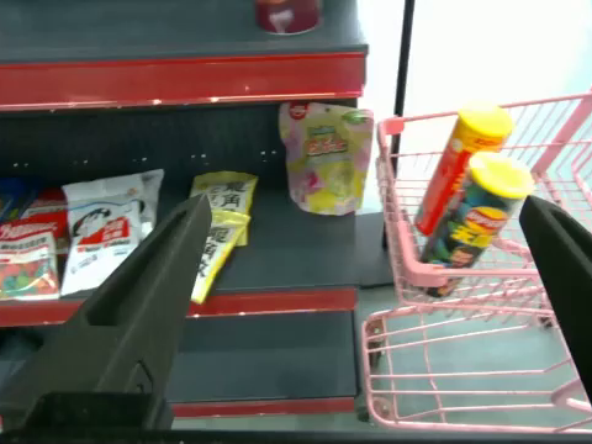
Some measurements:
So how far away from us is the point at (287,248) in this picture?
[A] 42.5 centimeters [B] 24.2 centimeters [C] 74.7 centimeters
C
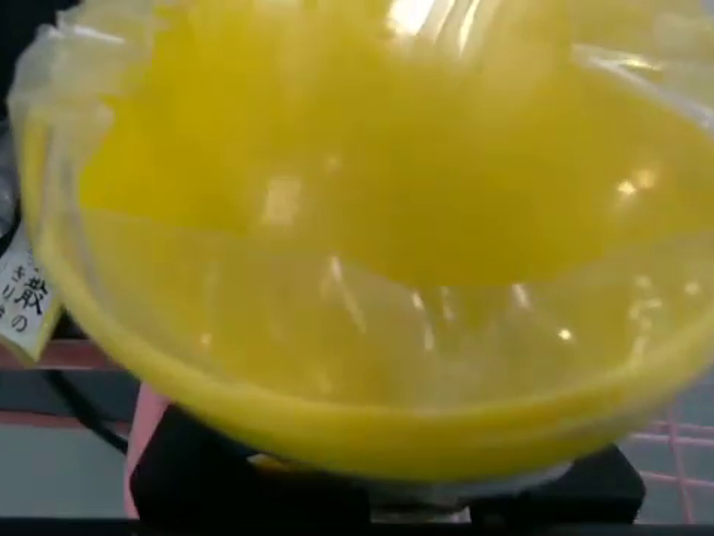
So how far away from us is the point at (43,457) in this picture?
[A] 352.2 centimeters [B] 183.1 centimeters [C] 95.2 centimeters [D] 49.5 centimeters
C
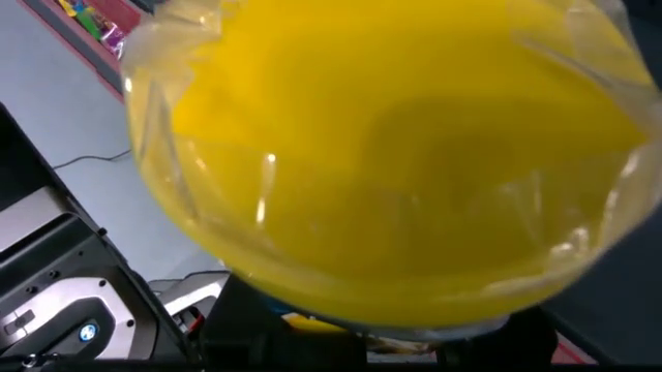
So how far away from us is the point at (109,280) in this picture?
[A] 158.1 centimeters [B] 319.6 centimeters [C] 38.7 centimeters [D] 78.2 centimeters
C
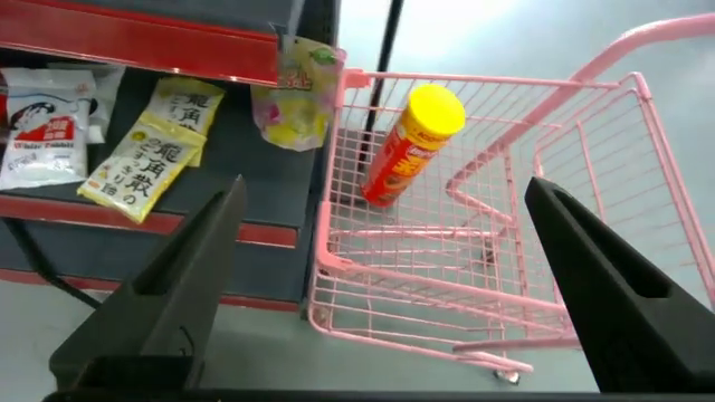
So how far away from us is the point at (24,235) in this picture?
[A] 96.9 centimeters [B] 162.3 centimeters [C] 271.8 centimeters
A
